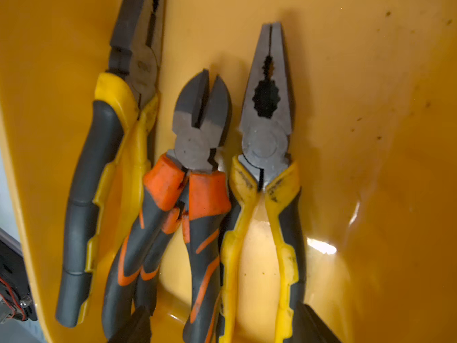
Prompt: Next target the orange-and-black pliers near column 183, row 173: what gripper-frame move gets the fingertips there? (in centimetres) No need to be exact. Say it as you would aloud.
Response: Two centimetres to the left / four centimetres up / four centimetres forward

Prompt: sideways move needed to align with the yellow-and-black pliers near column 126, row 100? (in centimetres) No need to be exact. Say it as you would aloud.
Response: Five centimetres to the left

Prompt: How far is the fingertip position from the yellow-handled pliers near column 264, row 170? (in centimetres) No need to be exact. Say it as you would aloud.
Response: Six centimetres

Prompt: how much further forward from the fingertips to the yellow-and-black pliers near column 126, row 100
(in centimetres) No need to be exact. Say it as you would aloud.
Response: Six centimetres

